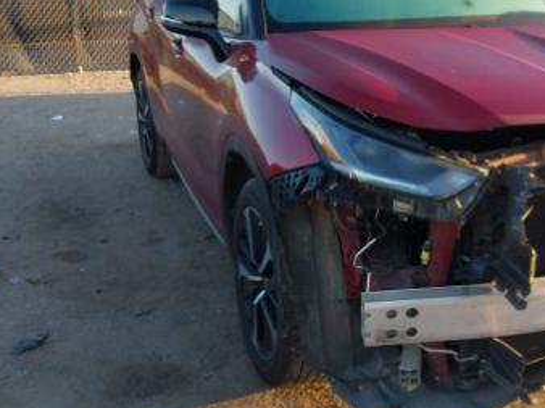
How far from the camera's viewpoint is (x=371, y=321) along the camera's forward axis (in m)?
2.45

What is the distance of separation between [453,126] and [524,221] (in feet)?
1.38

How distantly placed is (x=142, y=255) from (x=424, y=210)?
9.18 feet

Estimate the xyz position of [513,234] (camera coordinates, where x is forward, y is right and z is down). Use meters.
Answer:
(2.41, 0.75, 0.10)

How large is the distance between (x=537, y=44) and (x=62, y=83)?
852 centimetres

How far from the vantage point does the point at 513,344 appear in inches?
102

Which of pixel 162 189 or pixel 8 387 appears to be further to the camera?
pixel 162 189

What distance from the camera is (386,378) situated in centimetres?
269

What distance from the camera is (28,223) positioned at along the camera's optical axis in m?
5.49

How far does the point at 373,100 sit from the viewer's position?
2511 mm

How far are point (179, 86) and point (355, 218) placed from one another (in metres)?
2.13

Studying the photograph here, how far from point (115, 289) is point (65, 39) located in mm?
7975

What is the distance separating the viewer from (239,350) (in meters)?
3.73

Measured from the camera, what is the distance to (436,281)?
100 inches

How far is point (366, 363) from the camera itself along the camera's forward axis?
2.73 meters

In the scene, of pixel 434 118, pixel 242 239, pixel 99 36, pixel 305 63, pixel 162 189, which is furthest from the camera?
pixel 99 36

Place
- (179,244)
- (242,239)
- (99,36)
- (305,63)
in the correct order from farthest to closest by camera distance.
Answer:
(99,36) > (179,244) > (242,239) > (305,63)

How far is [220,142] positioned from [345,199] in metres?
1.18

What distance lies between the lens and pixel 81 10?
37.9ft

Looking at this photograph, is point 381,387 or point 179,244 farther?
point 179,244

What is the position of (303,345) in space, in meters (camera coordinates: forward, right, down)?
(2.82, 0.11, 0.50)

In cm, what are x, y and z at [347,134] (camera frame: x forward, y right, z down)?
(255, 24, -23)

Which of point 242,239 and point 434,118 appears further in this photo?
point 242,239
